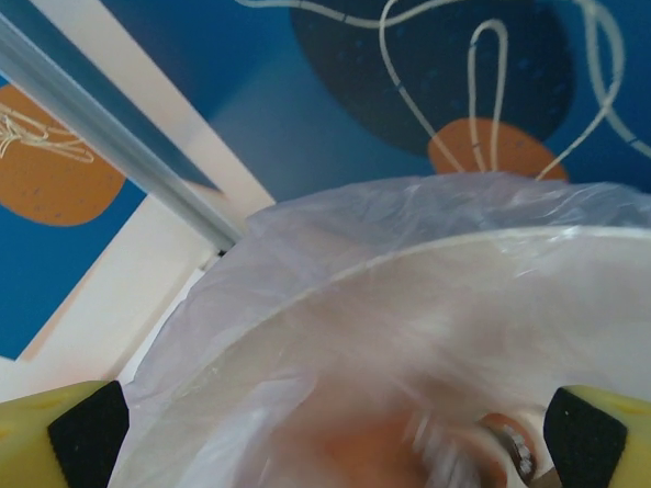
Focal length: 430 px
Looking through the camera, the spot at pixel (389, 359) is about 169 mm away.
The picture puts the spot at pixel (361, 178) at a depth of 257 mm.
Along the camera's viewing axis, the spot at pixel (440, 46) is 141 mm out.
